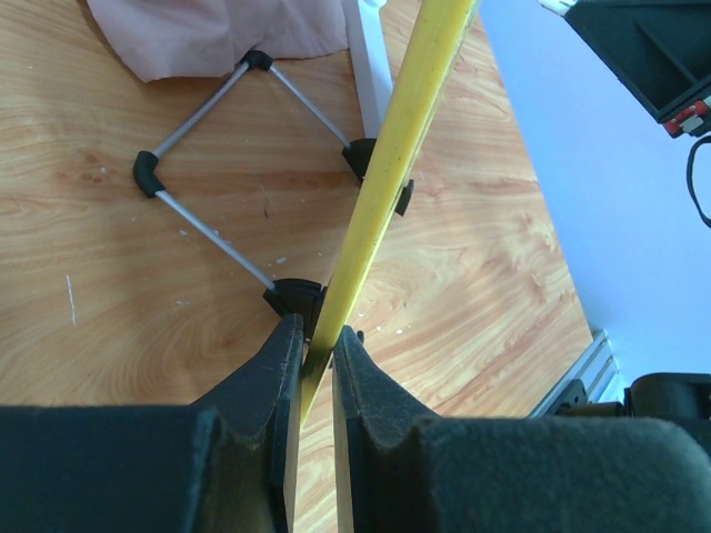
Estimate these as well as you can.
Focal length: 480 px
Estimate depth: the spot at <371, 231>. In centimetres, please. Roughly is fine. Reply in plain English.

The spot at <371, 231> sits 10 centimetres from the camera.

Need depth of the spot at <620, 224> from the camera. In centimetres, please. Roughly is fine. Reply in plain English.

The spot at <620, 224> appears at a camera distance of 77 centimetres.

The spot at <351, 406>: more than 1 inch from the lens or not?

yep

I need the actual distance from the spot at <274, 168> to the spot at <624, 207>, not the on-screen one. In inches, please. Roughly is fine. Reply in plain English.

Taking depth into account, the spot at <274, 168> and the spot at <624, 207> are 25 inches apart.

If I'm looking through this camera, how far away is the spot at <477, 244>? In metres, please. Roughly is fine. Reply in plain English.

The spot at <477, 244> is at a depth of 0.54 metres.

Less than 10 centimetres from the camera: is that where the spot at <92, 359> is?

nope

